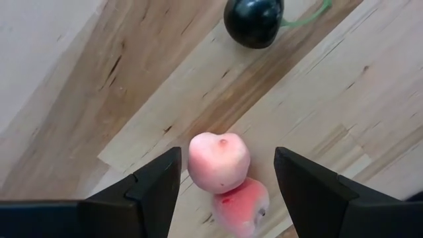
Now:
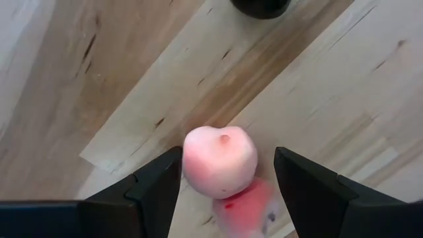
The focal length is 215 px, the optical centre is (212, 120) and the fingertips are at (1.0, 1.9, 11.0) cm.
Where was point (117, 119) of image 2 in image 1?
[133, 125]
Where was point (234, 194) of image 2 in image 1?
[231, 190]
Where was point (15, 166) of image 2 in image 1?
[41, 165]
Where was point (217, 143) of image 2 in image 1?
[217, 146]
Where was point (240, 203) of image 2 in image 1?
[235, 199]
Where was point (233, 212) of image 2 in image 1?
[229, 206]
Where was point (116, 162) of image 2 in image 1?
[129, 162]
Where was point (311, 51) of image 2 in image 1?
[294, 73]
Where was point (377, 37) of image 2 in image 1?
[347, 63]
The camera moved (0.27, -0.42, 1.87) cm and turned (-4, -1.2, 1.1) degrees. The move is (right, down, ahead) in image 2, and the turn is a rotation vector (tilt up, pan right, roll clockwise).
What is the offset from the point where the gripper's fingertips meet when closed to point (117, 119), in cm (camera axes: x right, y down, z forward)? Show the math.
Match in image 1: (133, 125)
Lens distortion: small
Without the rotation = (133, 125) rotated by (4, 1.2, -1.1) degrees = (138, 111)
Shift in x = 138 - 117 = 21 px
Pixels from centre = 138 - 212 = -74 px
Depth = (focal length * move right - pixels from centre * move ahead) / shift = (215 * 0.27 - (-74) * 1.87) / 21 = (58.05 - (-138.38)) / 21 = 196.43 / 21 = 9.4 cm
Right of the camera = (x - centre x) * depth / focal length = (117 - 212) * 9.4 / 215 = -4.2 cm
Down from the camera = (y - centre y) * depth / focal length = (119 - 120) * 9.4 / 215 = 0.0 cm
Offset = (right, down, depth) - fingertips = (-4.2, 0.0, 9.4) - (1.0, 1.9, 11.0) = (-5.2, -1.9, -1.6) cm
Is that point where the fingertips would close? no
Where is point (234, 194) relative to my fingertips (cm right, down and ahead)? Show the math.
Match in image 1: (231, 190)
Lens distortion: small
Without the rotation = (231, 190) rotated by (4, 1.2, -1.1) degrees = (236, 173)
Shift in y = 173 - 194 = -21 px
Pixels from centre = 173 - 120 = 53 px
Depth = (focal length * move down - pixels from centre * move ahead) / shift = (215 * (-0.42) - 53 * 1.87) / (-21) = (-90.3 - 99.11) / (-21) = -189.41 / (-21) = 9.0 cm
Right of the camera = (x - centre x) * depth / focal length = (234 - 212) * 9.0 / 215 = 0.9 cm
Down from the camera = (y - centre y) * depth / focal length = (194 - 120) * 9.0 / 215 = 3.1 cm
Offset = (right, down, depth) - fingertips = (0.9, 3.1, 9.0) - (1.0, 1.9, 11.0) = (-0.1, 1.2, -2.0) cm
Is that point where the fingertips would close? yes
